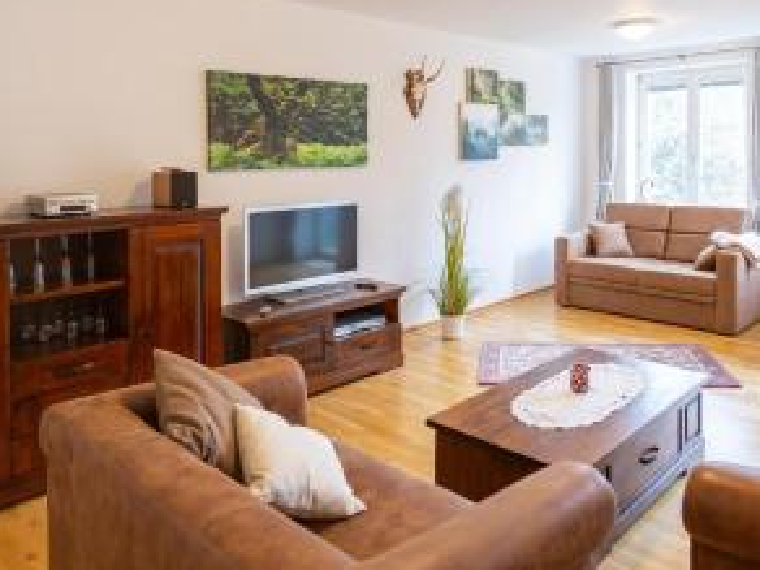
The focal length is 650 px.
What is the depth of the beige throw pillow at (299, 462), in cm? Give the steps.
Edges: (237, 450), (365, 504)
True size ~ 35.4 cm
Size in the image = sqrt((365 - 237)**2 + (504 - 450)**2) = 139 px
Depth = focal length * true size / size in the image = 650 * 35.4 / 139 = 165.5 cm
